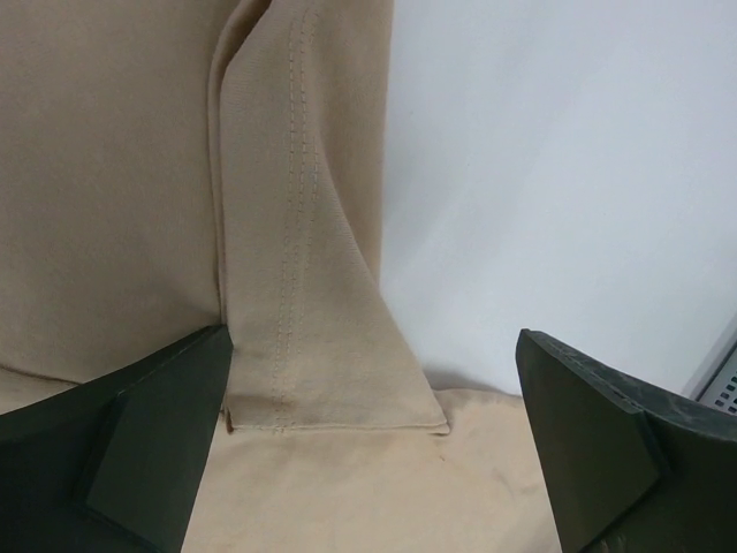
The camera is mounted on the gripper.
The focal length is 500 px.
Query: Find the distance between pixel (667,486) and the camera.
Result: 0.07 meters
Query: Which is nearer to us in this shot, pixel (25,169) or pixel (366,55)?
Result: pixel (25,169)
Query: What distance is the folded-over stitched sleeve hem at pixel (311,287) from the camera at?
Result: 0.16 meters
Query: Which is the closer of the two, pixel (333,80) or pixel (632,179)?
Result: pixel (333,80)
